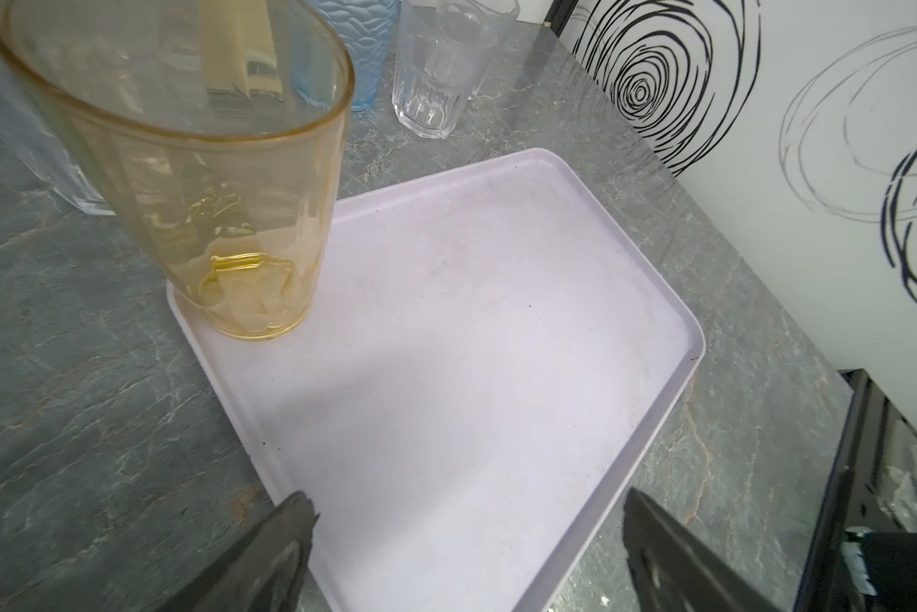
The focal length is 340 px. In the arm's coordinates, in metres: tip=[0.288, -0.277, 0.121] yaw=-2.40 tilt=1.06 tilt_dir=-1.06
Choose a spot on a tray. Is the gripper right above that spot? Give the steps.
Tray: pixel (464, 398)
Spot straight below the gripper: (385, 522)
Gap right in the picture ≈ 0.044 m
Gap up in the picture ≈ 0.068 m
Picture right, in the arm's axes = (cos(yaw), sin(yaw)) = (cos(-2.40), sin(-2.40)) = (-0.737, -0.675)
Picture up, in the arm's axes = (-sin(yaw), cos(yaw)) = (0.675, -0.737)
Move = gap right × picture right + gap up × picture up = 0.044 × (-0.737, -0.675) + 0.068 × (0.675, -0.737) = (0.013, -0.080) m
Goal = tip + move = (0.288, -0.277) + (0.013, -0.080) = (0.301, -0.357) m
Length of the move = √(0.013² + (-0.080)²) = 0.081 m
Lined up (within 0.02 m)? 0.081 ≥ 0.02, so no
